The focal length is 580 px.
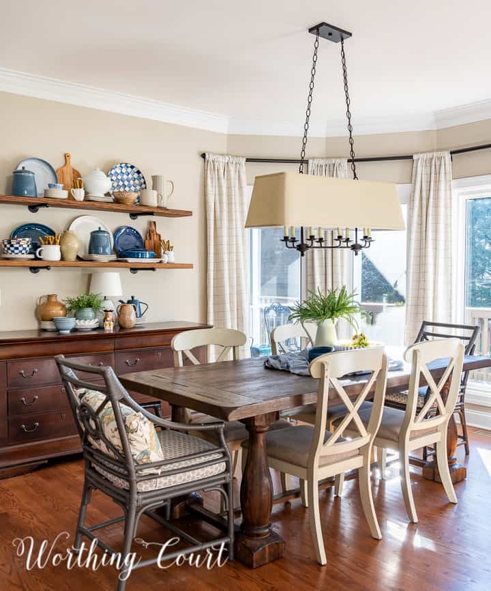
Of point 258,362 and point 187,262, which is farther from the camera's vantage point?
point 187,262

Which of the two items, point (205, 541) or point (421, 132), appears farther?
point (421, 132)

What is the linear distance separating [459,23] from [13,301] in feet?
11.4

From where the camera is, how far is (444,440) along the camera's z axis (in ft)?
10.9

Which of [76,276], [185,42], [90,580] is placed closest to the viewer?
[90,580]

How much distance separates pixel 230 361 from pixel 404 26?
2.23 m

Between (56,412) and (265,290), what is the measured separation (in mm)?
2481

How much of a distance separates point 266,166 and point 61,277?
87.3 inches

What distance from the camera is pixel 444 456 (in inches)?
130

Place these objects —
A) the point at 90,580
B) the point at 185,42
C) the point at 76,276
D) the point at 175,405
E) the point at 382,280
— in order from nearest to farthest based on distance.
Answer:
1. the point at 90,580
2. the point at 175,405
3. the point at 185,42
4. the point at 76,276
5. the point at 382,280

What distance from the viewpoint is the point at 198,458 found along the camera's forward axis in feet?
8.28

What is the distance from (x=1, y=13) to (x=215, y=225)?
2.54 meters

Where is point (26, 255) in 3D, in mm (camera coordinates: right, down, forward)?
(-1554, -284, 4117)

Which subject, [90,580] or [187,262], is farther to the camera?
[187,262]

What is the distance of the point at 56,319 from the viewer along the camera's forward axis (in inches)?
163

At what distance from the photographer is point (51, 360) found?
12.9 feet

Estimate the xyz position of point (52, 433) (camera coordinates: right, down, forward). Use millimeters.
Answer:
(-1324, 941, 3967)

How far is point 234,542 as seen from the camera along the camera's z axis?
2730mm

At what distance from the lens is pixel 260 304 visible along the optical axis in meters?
5.76

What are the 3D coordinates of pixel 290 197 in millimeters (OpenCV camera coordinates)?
(219, -481, 2846)

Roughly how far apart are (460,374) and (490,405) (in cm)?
193

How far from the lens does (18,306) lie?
14.0ft

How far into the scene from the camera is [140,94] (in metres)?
4.70
